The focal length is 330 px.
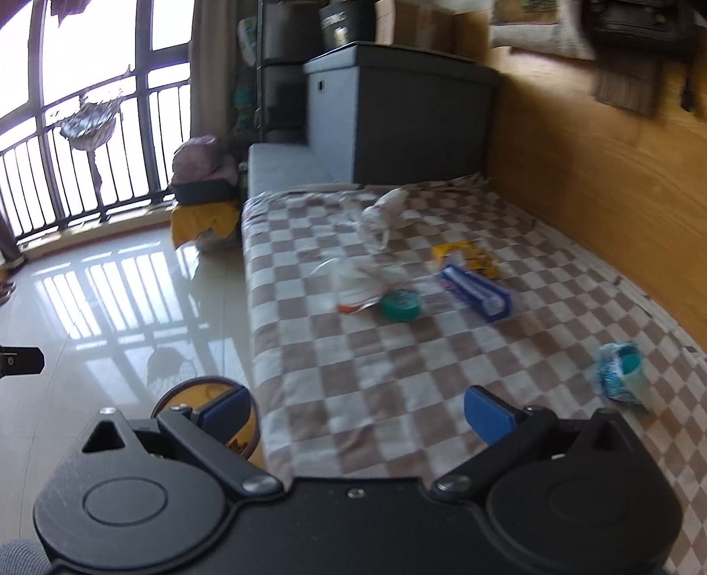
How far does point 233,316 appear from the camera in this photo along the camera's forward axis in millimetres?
1222

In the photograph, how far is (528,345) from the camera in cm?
36.8

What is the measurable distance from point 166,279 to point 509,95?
1.549m

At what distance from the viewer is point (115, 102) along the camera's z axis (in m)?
1.098

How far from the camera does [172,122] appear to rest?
1.637 meters

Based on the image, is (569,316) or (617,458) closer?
(617,458)

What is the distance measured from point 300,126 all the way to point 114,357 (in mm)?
1194

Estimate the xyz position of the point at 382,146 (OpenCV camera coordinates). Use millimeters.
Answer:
(63, -316, 695)

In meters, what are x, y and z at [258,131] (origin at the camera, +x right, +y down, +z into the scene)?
(-0.407, -0.672, 1.275)

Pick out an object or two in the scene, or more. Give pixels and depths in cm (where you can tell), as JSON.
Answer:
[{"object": "crumpled blue-and-white packet", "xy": [621, 372], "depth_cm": 26.1}, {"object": "blue-and-white carton", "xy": [476, 291], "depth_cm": 39.5}, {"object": "yellow wrapper", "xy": [465, 256]}, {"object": "brown-and-white checked cloth", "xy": [398, 376], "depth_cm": 32.7}, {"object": "crumpled clear plastic bag", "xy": [380, 211]}, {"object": "round teal lid", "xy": [400, 305], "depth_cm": 40.1}]

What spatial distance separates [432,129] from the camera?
0.697 meters

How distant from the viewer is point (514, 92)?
620 millimetres

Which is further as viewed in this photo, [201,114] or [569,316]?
[201,114]

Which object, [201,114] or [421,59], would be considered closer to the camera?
[421,59]

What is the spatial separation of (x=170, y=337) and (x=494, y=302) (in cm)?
114.2

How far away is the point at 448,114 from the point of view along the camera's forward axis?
68.2 cm

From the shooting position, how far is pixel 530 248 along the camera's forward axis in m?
0.575

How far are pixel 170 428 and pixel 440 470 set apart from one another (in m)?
0.241
